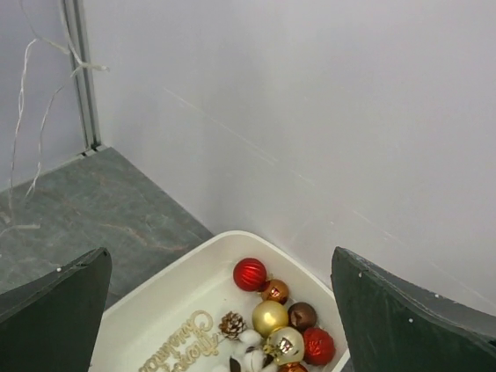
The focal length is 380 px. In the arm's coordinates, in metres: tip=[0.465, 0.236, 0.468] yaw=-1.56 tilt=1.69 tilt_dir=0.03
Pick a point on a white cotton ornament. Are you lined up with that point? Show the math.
White cotton ornament: at (249, 338)
Going straight down, the gripper lands: below the picture
Offset right in the picture ≈ 0.096 m
Offset up in the picture ≈ 0.180 m
Picture right, in the arm's axes = (cos(yaw), sin(yaw)) = (cos(-1.56), sin(-1.56)) = (0.011, -1.000)
Picture up, in the arm's axes = (-sin(yaw), cos(yaw)) = (1.000, 0.011)
Move = offset right × picture right + offset up × picture up = 0.096 × (0.011, -1.000) + 0.180 × (1.000, 0.011) = (0.181, -0.094) m
Goal = tip + move = (0.465, 0.236) + (0.181, -0.094) = (0.646, 0.142) m
Distance to move = √(0.181² + (-0.094)²) = 0.204 m
Lined up (within 0.02 m)? 0.204 ≥ 0.02, so no
